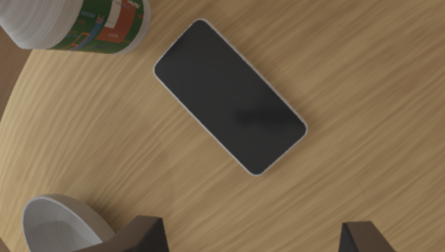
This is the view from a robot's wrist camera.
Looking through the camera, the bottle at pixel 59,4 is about 0.13 m away.
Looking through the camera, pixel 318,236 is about 0.24 m away.
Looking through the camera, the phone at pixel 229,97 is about 0.22 m away.
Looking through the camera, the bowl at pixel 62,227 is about 0.30 m away.
